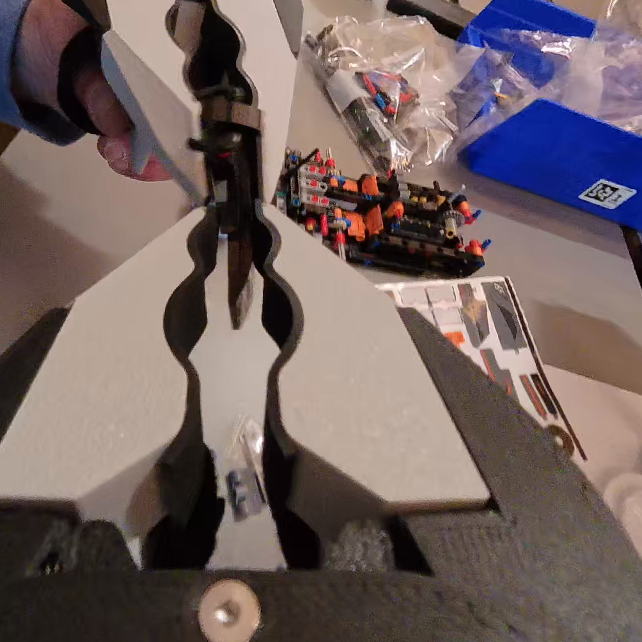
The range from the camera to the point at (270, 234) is 11.7 centimetres.
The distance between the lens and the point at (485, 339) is 43.5 centimetres.
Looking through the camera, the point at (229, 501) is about 30.3 centimetres away.
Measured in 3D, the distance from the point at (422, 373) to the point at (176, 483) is 4.1 centimetres.
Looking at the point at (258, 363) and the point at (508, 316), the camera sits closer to the point at (258, 363).
